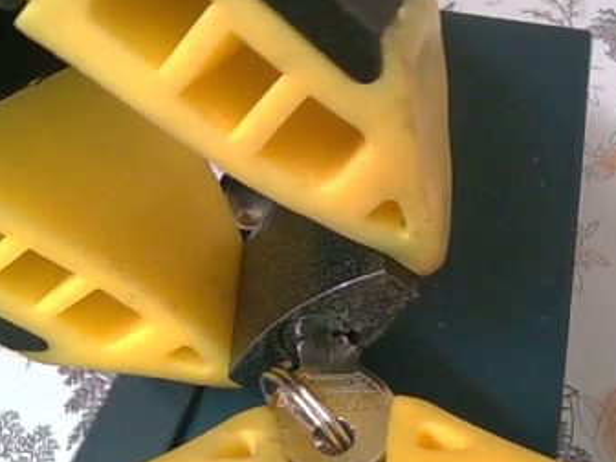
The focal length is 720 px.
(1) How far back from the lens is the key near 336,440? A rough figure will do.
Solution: 87 millimetres.
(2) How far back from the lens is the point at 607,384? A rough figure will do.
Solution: 256 millimetres.
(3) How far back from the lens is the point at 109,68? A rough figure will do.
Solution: 74 millimetres.
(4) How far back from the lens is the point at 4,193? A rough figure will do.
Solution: 91 millimetres.
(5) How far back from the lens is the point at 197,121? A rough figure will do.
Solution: 79 millimetres.
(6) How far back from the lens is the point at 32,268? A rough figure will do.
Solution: 101 millimetres.
